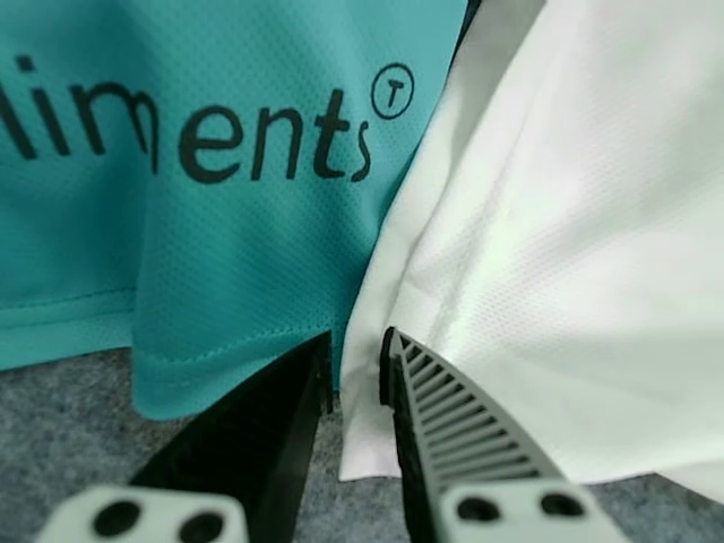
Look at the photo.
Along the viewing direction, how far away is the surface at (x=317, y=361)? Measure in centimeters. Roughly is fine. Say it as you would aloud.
eleven centimetres
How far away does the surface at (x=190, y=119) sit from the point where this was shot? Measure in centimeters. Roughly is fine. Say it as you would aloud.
nine centimetres
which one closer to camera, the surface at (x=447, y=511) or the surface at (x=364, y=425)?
the surface at (x=447, y=511)
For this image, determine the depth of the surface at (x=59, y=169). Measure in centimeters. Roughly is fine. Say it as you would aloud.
nine centimetres
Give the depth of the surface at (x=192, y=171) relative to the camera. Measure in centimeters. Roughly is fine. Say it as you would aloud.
nine centimetres
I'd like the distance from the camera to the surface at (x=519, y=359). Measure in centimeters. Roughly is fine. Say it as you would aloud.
thirteen centimetres
